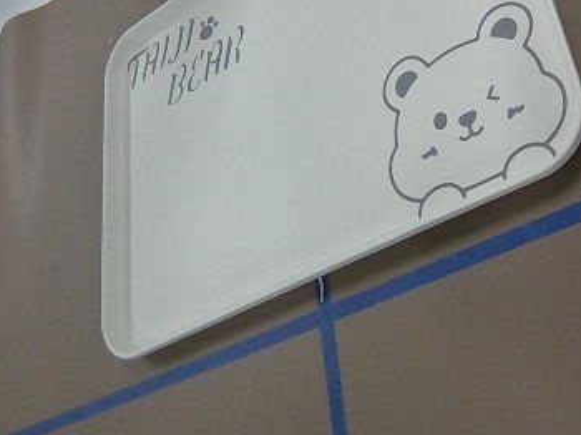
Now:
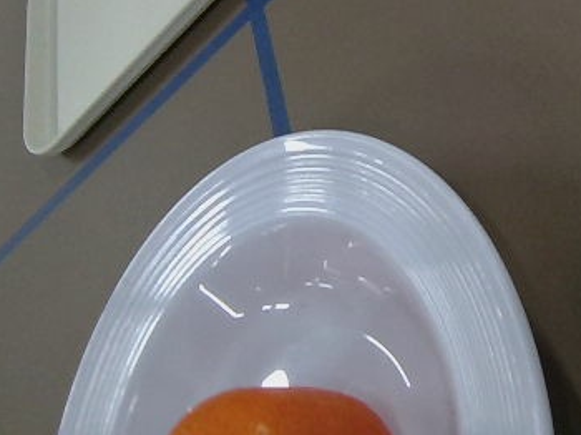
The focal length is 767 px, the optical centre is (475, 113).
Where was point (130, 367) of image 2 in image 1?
out of view
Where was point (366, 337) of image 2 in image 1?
out of view
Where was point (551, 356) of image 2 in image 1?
out of view
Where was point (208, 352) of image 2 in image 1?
out of view
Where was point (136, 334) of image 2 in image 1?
out of view
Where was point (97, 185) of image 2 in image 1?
[168, 404]
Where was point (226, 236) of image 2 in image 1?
out of view
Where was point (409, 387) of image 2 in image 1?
out of view
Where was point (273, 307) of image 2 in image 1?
out of view
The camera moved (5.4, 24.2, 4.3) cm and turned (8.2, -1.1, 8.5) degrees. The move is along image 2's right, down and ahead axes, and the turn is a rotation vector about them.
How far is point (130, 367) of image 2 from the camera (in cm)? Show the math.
Match in image 1: out of view, so can't triangulate
Depth by eye ≈ 29.2 cm
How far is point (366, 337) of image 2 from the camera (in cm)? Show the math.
Match in image 1: out of view, so can't triangulate
Depth by eye ≈ 25.3 cm
